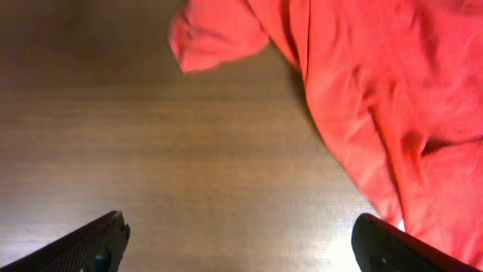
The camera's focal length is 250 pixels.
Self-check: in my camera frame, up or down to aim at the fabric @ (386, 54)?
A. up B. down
A. up
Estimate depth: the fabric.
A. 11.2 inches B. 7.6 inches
A. 11.2 inches
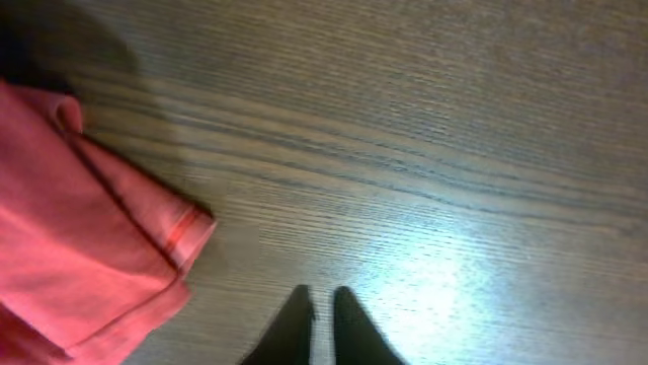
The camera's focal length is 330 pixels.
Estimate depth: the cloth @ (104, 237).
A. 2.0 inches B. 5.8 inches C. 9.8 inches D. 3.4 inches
B. 5.8 inches
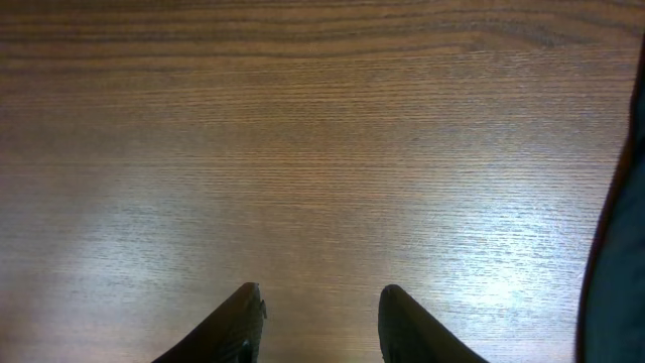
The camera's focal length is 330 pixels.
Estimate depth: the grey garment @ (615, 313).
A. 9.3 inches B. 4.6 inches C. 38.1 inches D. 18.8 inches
A. 9.3 inches
